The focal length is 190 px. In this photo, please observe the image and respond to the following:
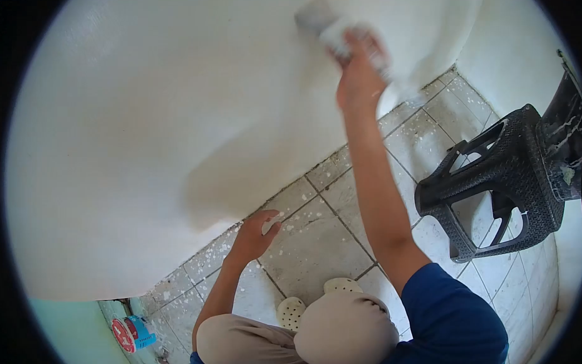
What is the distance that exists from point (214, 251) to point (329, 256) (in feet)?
1.353

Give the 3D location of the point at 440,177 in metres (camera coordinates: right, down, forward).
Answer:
(0.456, -0.016, 0.462)

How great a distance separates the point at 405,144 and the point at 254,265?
71.8 cm

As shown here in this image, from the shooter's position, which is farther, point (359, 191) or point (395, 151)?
point (395, 151)

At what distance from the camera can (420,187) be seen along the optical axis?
22.34 inches

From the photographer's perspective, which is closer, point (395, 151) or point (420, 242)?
point (420, 242)

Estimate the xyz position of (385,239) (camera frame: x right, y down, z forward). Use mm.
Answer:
(147, 90, 267)

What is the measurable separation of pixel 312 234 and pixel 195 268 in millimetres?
475

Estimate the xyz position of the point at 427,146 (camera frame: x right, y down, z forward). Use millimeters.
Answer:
(542, -144, 624)

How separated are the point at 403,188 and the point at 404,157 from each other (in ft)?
0.400

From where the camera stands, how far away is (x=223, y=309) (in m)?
0.312

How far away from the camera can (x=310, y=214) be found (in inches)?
24.84

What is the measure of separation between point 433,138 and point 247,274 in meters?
0.893

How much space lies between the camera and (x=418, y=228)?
0.551 meters

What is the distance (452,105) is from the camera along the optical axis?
0.643m

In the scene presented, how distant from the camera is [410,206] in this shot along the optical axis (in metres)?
0.579

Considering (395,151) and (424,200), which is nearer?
(424,200)

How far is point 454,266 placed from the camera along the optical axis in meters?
0.471

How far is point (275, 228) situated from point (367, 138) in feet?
0.902

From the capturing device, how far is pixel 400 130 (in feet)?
2.177

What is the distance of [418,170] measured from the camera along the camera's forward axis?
60.6 centimetres
